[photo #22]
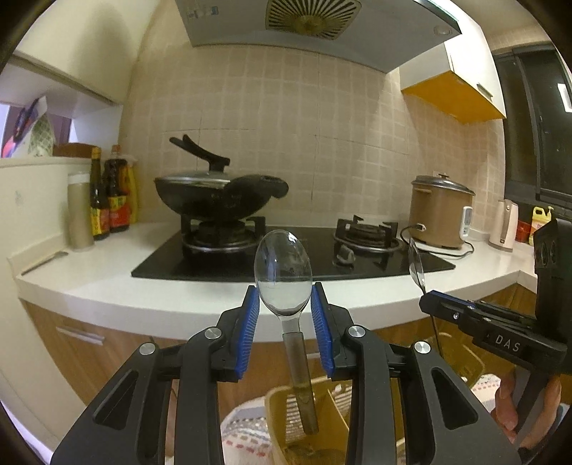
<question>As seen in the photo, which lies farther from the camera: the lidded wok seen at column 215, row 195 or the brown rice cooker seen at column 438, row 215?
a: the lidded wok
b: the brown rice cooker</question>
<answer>b</answer>
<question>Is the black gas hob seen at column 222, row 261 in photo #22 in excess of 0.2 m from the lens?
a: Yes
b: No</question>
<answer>a</answer>
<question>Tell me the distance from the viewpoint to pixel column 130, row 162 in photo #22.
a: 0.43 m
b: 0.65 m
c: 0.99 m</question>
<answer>b</answer>
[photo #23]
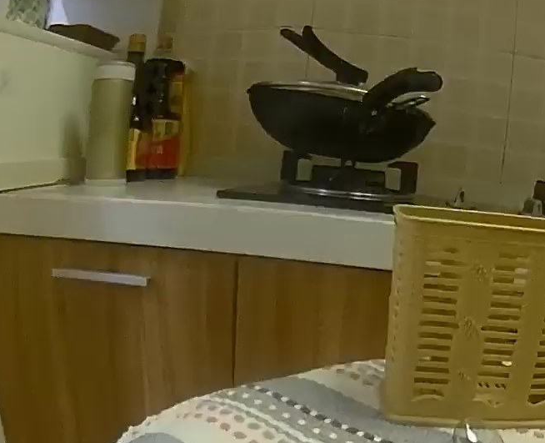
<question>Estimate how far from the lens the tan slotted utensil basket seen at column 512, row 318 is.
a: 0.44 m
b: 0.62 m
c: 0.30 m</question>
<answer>c</answer>
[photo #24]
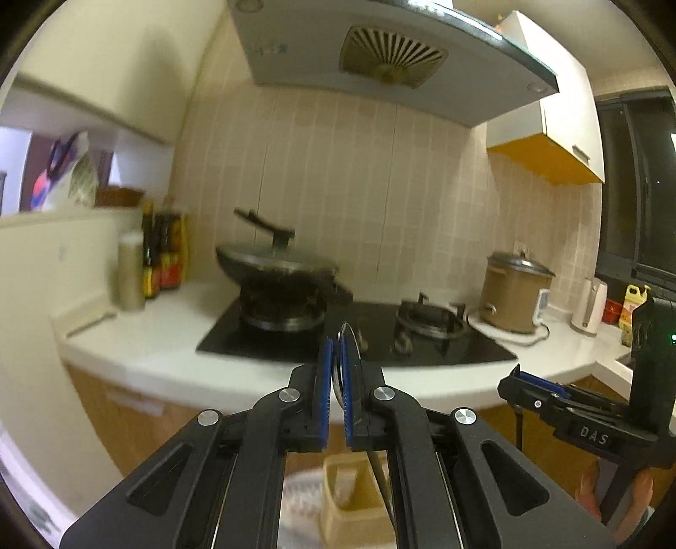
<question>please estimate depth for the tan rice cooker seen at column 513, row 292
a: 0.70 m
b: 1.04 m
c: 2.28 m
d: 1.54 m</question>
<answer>a</answer>
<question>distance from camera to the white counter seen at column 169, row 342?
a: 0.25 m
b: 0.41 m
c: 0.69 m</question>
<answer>b</answer>
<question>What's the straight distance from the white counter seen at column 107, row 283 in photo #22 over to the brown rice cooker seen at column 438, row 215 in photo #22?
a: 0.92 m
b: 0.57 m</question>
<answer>a</answer>
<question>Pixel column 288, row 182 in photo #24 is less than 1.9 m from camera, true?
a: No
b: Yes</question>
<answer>b</answer>
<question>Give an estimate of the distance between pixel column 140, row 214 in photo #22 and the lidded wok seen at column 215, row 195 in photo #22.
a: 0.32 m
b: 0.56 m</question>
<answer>b</answer>
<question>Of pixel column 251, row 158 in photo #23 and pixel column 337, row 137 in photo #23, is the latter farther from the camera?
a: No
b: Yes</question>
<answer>a</answer>
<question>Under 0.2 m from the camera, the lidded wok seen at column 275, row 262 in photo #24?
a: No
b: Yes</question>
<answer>a</answer>
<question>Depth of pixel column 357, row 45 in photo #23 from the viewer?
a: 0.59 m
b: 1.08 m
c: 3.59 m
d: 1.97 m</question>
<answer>b</answer>
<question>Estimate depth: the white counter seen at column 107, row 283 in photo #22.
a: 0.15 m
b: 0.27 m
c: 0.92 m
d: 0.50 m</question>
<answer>b</answer>
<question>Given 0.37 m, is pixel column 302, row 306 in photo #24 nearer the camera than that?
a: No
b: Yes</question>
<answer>a</answer>
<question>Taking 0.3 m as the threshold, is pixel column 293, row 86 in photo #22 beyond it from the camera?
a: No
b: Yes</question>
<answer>b</answer>
